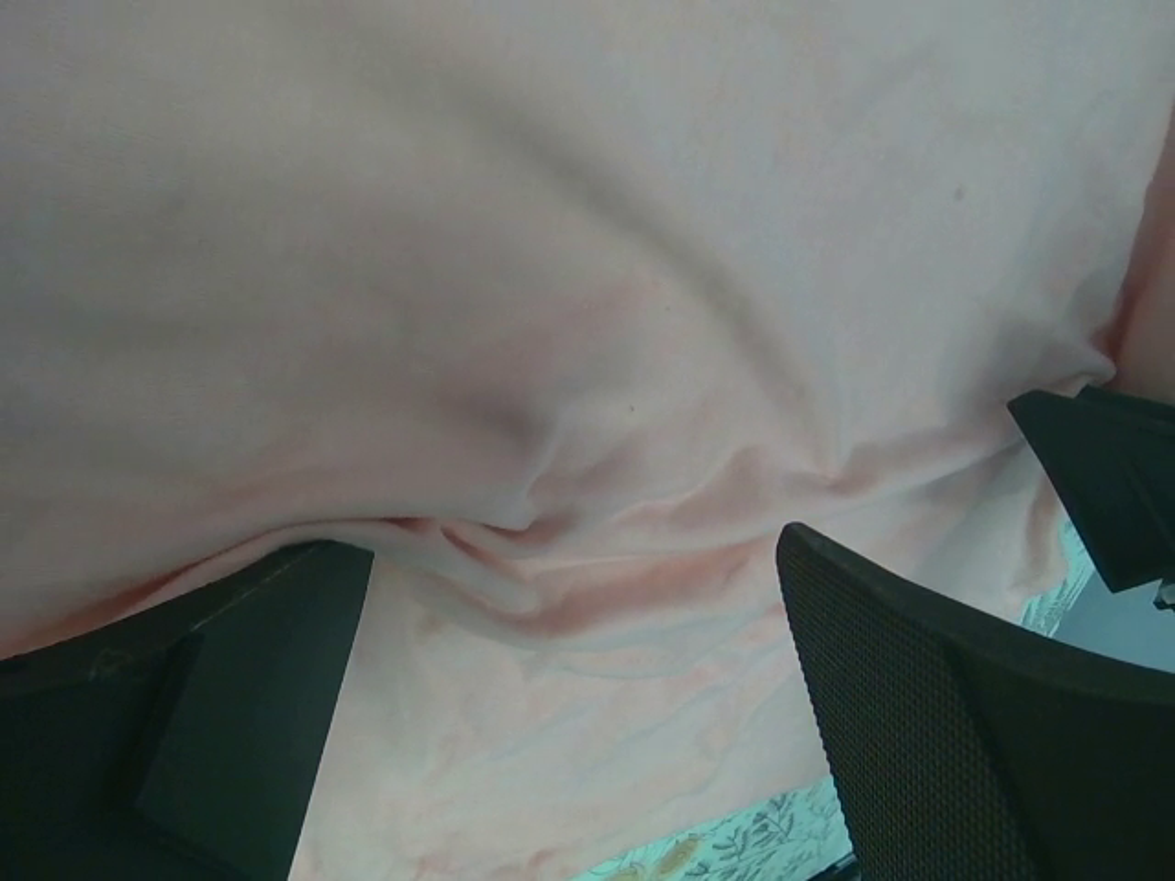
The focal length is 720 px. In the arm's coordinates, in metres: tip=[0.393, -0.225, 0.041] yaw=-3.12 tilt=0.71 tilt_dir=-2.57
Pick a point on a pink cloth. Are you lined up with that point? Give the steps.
Pink cloth: at (540, 301)
Going straight down, the gripper lands at: (499, 477)
Offset right in the image ≈ 0.012 m
Offset up in the image ≈ 0.041 m
Image right, in the arm's axes = (cos(yaw), sin(yaw)) = (cos(-3.12), sin(-3.12)) = (-1.000, -0.022)
Image up, in the arm's axes = (-sin(yaw), cos(yaw)) = (0.022, -1.000)
Move = offset right × image right + offset up × image up = 0.012 × (-1.000, -0.022) + 0.041 × (0.022, -1.000) = (-0.011, -0.041) m
Goal = tip + move = (0.393, -0.225) + (-0.011, -0.041) = (0.382, -0.266) m
Length of the move = √((-0.011)² + (-0.041)²) = 0.042 m
Lined up (within 0.02 m)? 0.042 ≥ 0.02, so no
